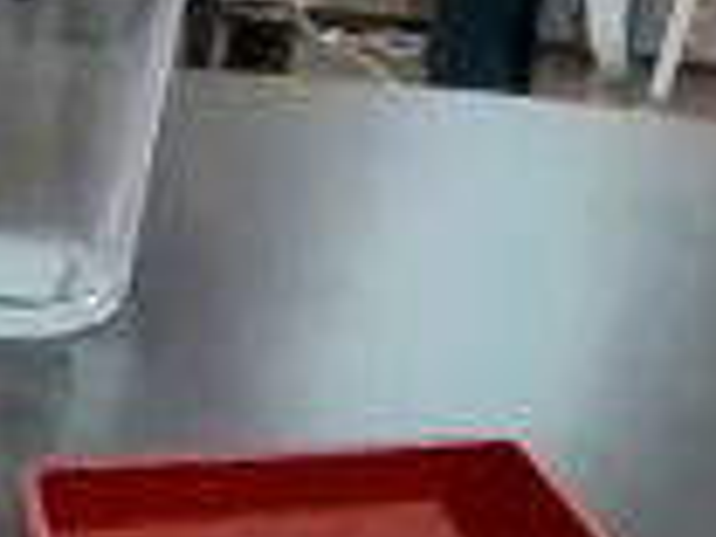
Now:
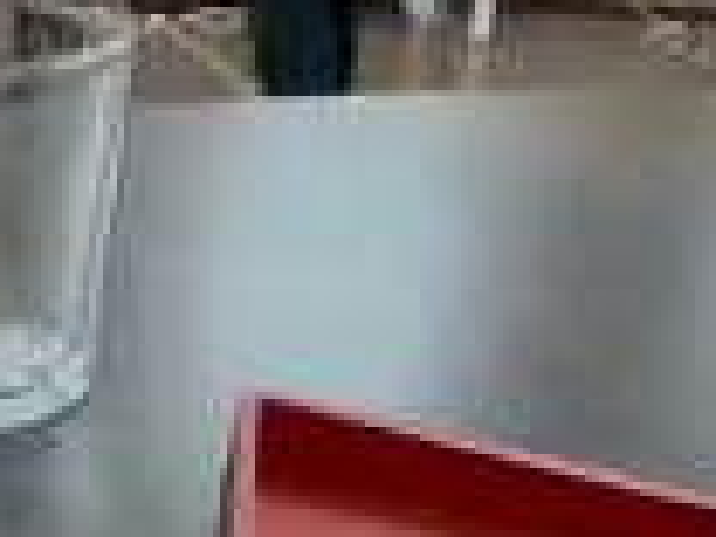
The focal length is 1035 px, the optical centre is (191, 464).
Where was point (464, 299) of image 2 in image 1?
[558, 300]
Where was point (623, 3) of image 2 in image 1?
out of view
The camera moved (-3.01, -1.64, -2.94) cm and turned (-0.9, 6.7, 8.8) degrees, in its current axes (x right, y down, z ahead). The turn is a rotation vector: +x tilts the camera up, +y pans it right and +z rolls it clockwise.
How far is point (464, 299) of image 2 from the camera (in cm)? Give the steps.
Match in image 1: (558, 300)
Lens distortion: too large to triangulate
Estimated depth ≈ 40.9 cm
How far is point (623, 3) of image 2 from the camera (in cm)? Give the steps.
Match in image 1: out of view, so can't triangulate
Estimated depth ≈ 534.0 cm
